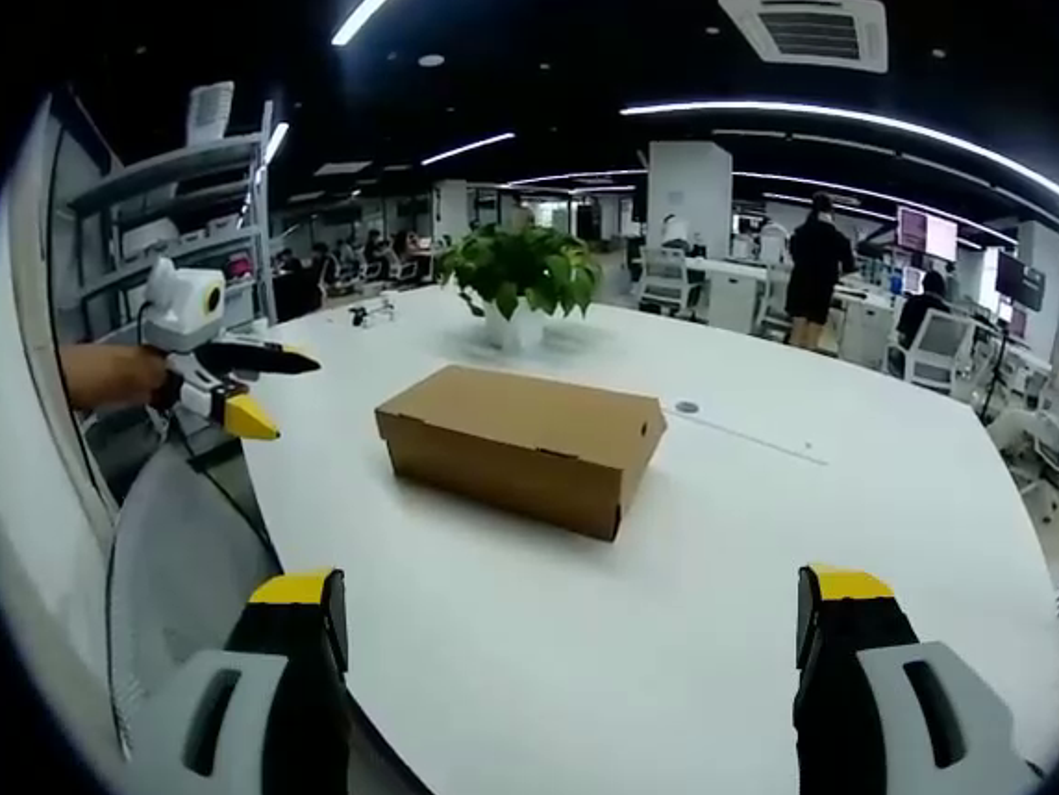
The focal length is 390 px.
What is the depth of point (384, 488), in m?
0.432
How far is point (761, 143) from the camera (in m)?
4.238
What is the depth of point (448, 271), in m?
0.816
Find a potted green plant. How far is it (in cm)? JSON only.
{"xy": [528, 275], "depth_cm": 79.9}
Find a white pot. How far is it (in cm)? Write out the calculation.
Position in the image: (517, 334)
Edge pixels: (487, 329), (544, 322)
Apparent size = sqrt((544 - 487)**2 + (329 - 322)**2) = 57 px
True size ~ 13.6 cm
Depth = focal length * true size / apparent size = 390 * 13.6 / 57 = 93.1 cm
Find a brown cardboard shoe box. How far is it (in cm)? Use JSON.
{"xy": [550, 451], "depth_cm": 34.9}
